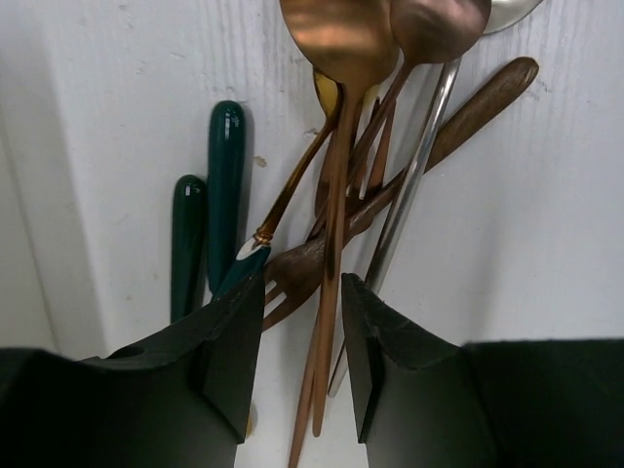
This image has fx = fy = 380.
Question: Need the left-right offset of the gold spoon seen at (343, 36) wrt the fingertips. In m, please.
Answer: Right 0.015 metres.

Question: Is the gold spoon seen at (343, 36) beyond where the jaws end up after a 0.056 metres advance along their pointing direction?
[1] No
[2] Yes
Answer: 1

